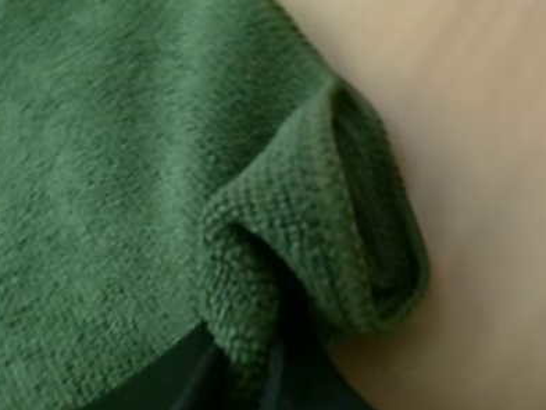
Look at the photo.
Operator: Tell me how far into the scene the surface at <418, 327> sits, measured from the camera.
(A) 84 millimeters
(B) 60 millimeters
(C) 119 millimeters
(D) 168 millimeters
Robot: (C) 119 millimeters
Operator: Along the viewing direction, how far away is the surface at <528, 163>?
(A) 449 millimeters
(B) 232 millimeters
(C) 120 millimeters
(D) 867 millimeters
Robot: (C) 120 millimeters
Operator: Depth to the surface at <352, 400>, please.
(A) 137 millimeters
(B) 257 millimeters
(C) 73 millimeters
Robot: (C) 73 millimeters
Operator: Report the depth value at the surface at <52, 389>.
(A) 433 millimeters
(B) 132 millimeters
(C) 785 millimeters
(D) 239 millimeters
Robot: (B) 132 millimeters
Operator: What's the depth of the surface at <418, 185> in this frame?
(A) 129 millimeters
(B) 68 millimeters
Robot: (A) 129 millimeters
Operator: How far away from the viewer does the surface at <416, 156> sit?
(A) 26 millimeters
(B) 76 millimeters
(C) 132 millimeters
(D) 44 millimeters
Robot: (C) 132 millimeters
